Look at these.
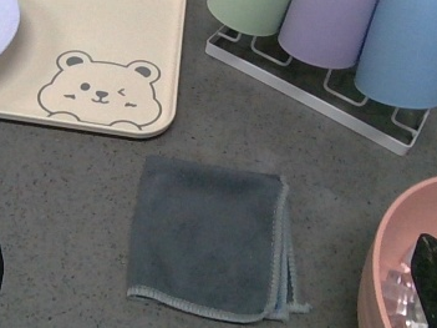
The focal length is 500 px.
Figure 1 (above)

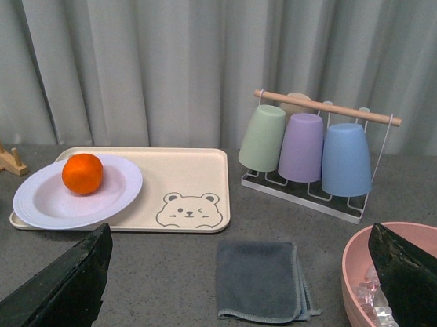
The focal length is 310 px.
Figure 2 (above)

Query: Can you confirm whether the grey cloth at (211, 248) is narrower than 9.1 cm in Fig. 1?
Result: Nope.
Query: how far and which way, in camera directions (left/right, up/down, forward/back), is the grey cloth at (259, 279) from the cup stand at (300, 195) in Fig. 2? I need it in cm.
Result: Left: 10.6 cm, down: 9.8 cm, back: 16.7 cm.
